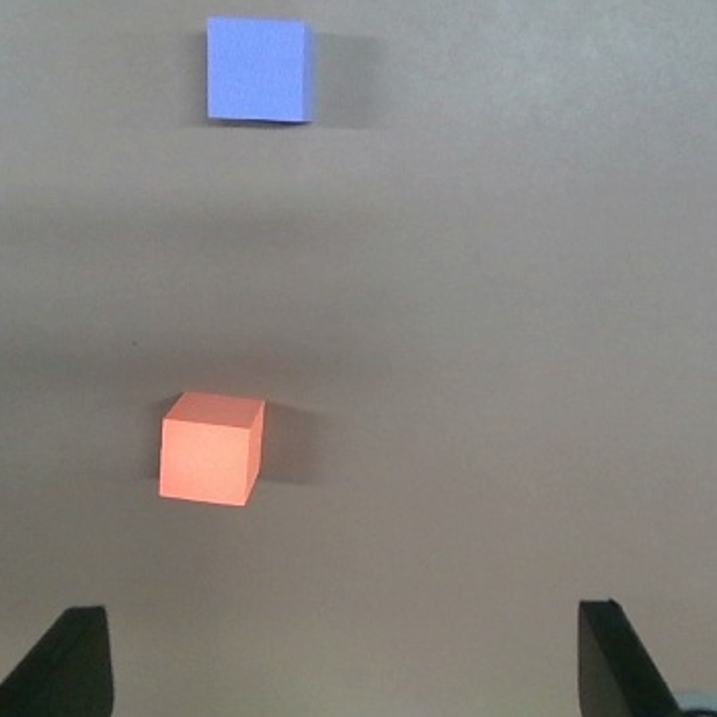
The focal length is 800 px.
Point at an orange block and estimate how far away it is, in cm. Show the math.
Location: (212, 436)
Edges: (207, 500), (215, 396)
Apparent size = sqrt((215 - 207)^2 + (500 - 396)^2) = 104 px
Physical size: about 7.6 cm
Distance = focal length * physical size / apparent size = 800 * 7.6 / 104 = 58.5 cm
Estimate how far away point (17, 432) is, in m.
0.612
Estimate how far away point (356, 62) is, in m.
0.540
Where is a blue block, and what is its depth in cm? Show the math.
Location: (257, 79)
Edges: (208, 69), (311, 69)
Apparent size = 311 - 208 = 103 px
Physical size: about 6.3 cm
Distance = focal length * physical size / apparent size = 800 * 6.3 / 103 = 48.9 cm
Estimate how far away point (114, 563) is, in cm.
64.1
